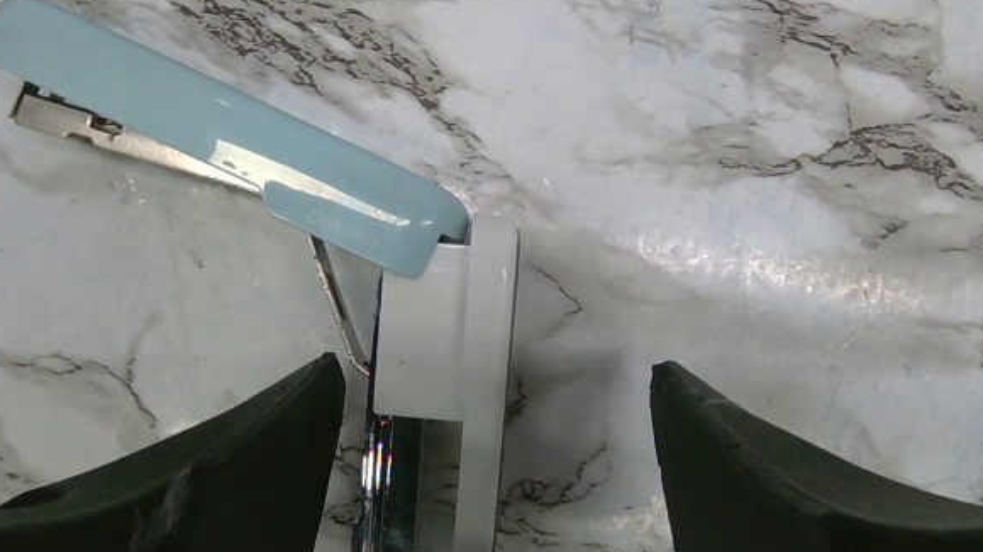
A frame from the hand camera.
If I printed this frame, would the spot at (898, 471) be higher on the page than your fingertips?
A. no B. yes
A. no
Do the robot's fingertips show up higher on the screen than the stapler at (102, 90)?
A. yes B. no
B. no
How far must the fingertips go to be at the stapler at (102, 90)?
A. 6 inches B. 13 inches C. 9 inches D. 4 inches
D. 4 inches
